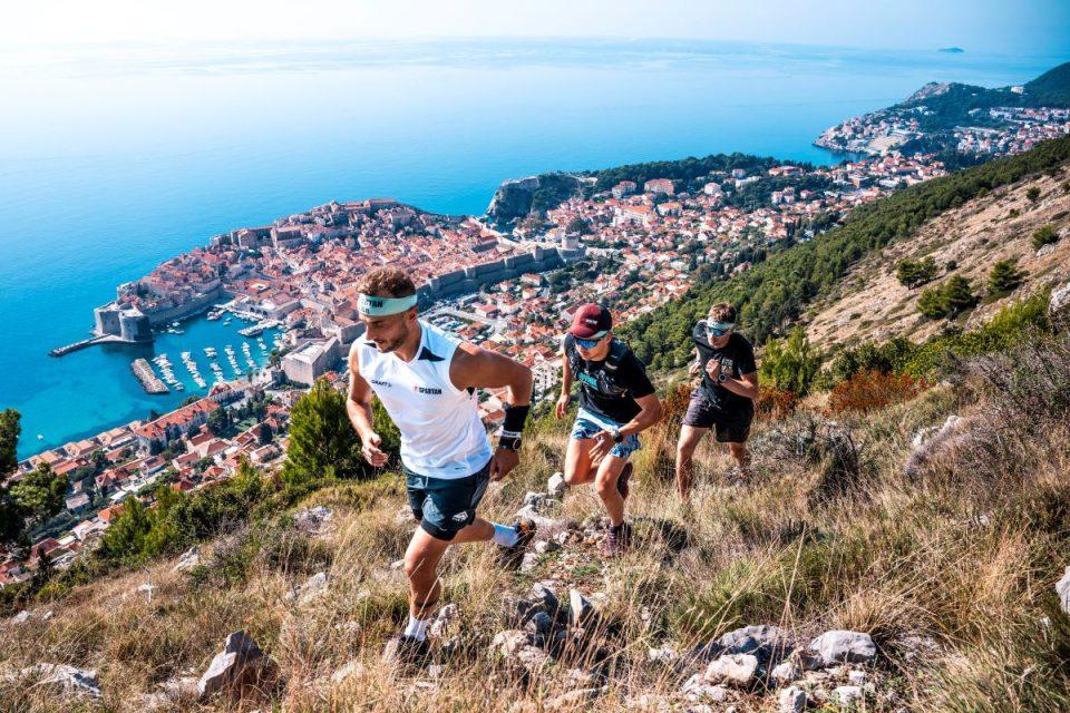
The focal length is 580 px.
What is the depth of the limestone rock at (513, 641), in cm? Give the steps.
Edges: (490, 643), (531, 643)
True span ~ 13.2 cm
Span in pixels = 531 - 490 = 41 px
Distance = focal length * true span / span in pixels = 580 * 13.2 / 41 = 186.7 cm
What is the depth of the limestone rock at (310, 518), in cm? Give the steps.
Edges: (293, 517), (332, 517)
True span ~ 29.7 cm
Span in pixels = 332 - 293 = 39 px
Distance = focal length * true span / span in pixels = 580 * 29.7 / 39 = 441.7 cm
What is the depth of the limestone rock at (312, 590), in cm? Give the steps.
Edges: (295, 599), (329, 579)
True span ~ 16.3 cm
Span in pixels = sqrt((329 - 295)**2 + (599 - 579)**2) = 39 px
Distance = focal length * true span / span in pixels = 580 * 16.3 / 39 = 242.4 cm
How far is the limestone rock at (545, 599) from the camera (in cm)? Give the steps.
Edges: (535, 583), (559, 611)
True span ~ 13.6 cm
Span in pixels = sqrt((559 - 535)**2 + (611 - 583)**2) = 37 px
Distance = focal length * true span / span in pixels = 580 * 13.6 / 37 = 213.2 cm
